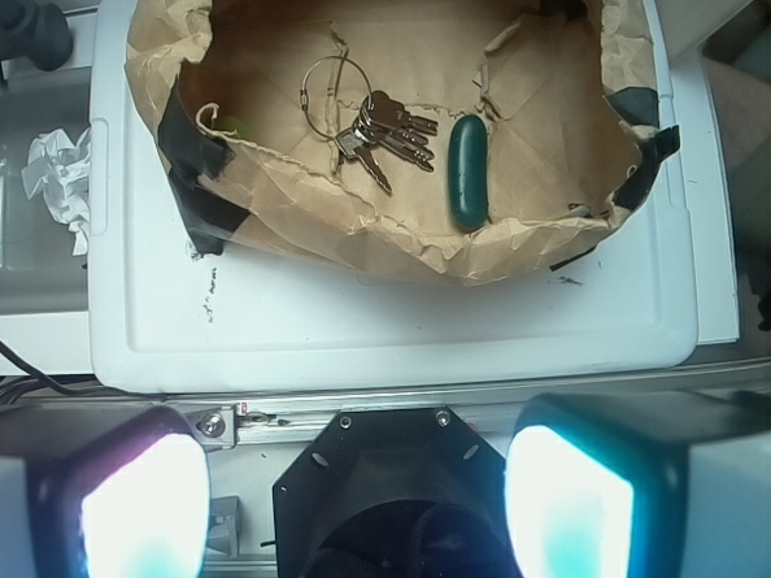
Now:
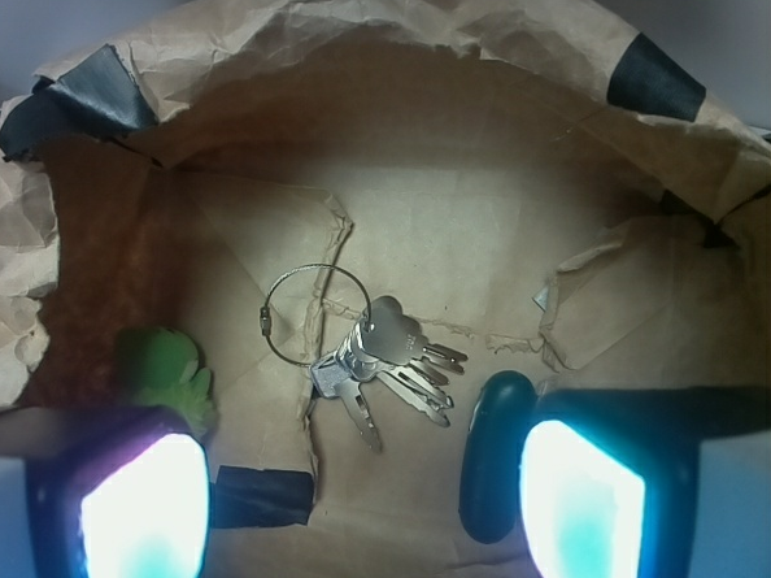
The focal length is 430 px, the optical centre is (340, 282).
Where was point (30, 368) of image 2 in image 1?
[205, 47]
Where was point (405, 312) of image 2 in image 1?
[392, 99]
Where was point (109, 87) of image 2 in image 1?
out of view
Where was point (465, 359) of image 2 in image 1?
[436, 124]
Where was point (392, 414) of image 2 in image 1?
[395, 167]
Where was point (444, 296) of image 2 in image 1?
[416, 86]
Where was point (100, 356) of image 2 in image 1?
hidden
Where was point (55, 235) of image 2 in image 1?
out of view
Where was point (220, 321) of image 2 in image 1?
[262, 125]
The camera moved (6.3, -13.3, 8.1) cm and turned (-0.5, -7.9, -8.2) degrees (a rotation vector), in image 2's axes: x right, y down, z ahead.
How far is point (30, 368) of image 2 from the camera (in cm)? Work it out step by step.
In image 1: (205, 47)
Lens distortion: too large to triangulate
Depth ≈ 10.7 cm
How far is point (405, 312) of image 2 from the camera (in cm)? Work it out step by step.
In image 1: (392, 99)
Lens distortion: small
Corrected for the turn = (392, 99) rotated by (0.5, 7.9, 8.2) degrees = (481, 103)
Parallax in y = 103 − 312 = -209 px
Pixels from centre = 103 − 282 = -179 px
Depth = (focal length × move down − pixels from centre × move ahead) / parallax = (430 × (-13.3) − (-179) × 8.1) / (-209) = (-5719 − (-1449.9)) / (-209) = -4269.1 / (-209) = 20.4 cm
